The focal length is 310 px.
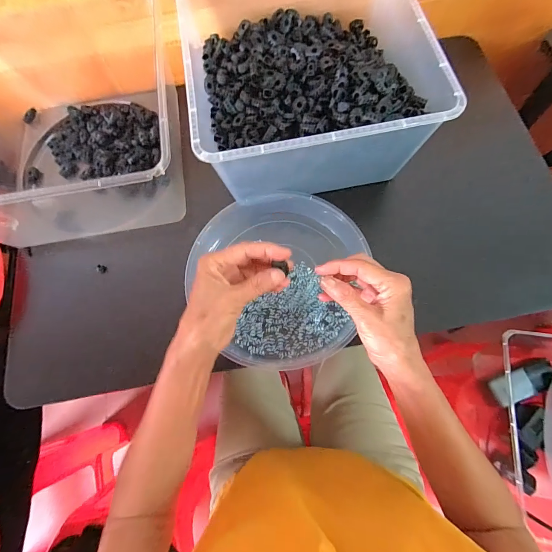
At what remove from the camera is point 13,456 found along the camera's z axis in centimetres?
55.8

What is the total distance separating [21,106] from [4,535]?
2.407 ft

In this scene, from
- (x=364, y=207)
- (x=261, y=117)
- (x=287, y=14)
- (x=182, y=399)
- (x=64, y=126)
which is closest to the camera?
(x=182, y=399)

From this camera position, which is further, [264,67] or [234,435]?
[234,435]

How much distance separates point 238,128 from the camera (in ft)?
1.324

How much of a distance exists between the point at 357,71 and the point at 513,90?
487 mm

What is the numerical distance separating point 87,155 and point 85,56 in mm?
149

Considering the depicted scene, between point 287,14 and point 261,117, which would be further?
point 287,14

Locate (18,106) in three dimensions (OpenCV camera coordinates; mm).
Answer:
(-427, -282, 515)

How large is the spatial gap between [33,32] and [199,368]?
52.1 centimetres

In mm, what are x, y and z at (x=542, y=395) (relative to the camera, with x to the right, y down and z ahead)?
(500, 224, 583)

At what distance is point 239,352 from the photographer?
392mm

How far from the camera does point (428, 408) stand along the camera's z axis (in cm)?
28.7

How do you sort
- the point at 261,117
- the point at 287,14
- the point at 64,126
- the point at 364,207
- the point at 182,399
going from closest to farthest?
1. the point at 182,399
2. the point at 261,117
3. the point at 287,14
4. the point at 64,126
5. the point at 364,207

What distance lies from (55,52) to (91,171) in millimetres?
178

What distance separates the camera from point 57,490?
1056 millimetres

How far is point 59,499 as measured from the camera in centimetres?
105.5

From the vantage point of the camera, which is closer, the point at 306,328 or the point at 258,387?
the point at 306,328

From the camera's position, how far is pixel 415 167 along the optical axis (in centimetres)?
60.8

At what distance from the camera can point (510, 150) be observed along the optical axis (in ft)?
1.629

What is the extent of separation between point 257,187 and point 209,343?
0.727ft

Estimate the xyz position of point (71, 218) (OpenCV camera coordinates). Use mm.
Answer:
(-317, -89, 480)

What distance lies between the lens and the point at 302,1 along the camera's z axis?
0.460 m
